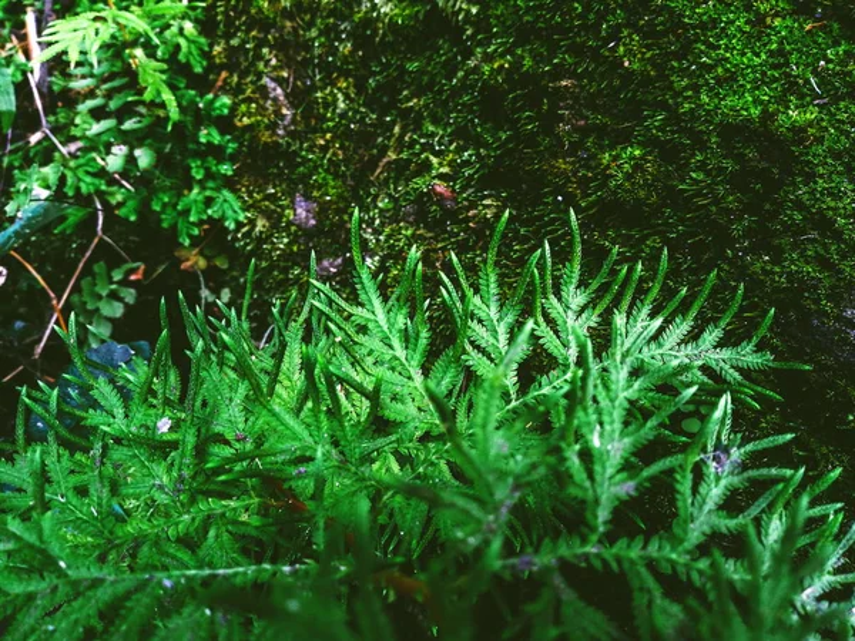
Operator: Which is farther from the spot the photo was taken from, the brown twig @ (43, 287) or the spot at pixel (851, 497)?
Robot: the brown twig @ (43, 287)
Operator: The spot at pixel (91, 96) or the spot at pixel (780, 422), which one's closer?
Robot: the spot at pixel (780, 422)
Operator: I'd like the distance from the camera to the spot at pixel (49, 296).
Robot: 37.3 cm
